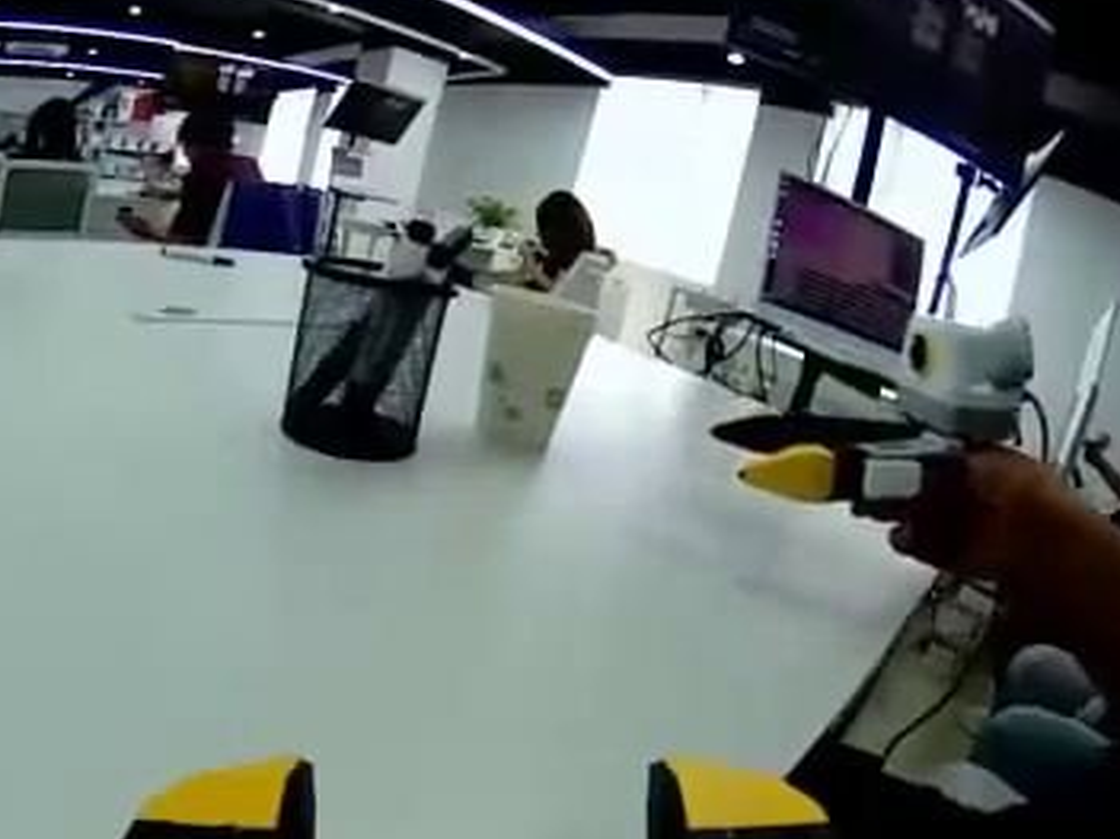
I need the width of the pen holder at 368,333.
2.9 inches
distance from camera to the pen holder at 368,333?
13.3 inches
